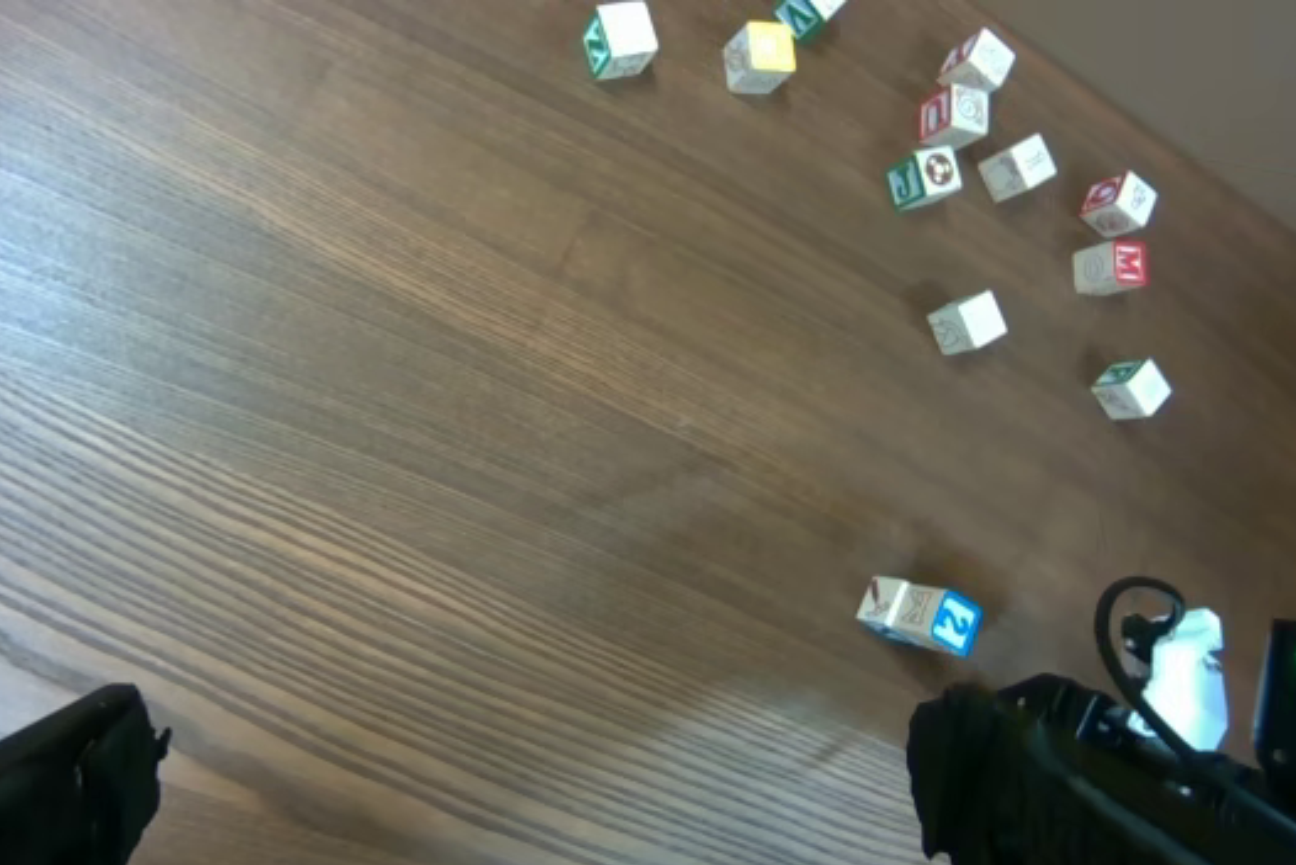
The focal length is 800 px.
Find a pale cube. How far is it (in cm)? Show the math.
Location: (1122, 198)
Edges: (1097, 183), (1142, 228)
Apparent span = √((1142 - 1097)² + (228 - 183)²) = 64 px
Real span ≈ 4.5 cm
Depth = focal length × real span / apparent span = 800 × 4.5 / 64 = 56.2 cm
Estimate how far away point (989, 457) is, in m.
0.540
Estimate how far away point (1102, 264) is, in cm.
55.9
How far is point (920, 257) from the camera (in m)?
0.537
